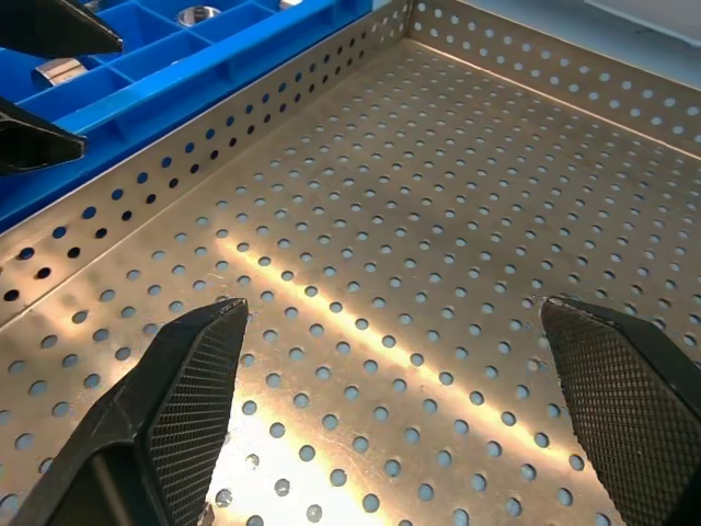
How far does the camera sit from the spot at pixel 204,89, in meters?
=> around 0.252m
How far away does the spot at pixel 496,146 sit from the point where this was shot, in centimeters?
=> around 31.4cm
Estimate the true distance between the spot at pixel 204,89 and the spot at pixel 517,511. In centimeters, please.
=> around 26.6cm
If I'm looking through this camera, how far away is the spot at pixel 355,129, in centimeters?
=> around 31.3cm
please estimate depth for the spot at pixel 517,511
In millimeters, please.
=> around 178mm
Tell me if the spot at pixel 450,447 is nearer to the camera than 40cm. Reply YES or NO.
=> YES
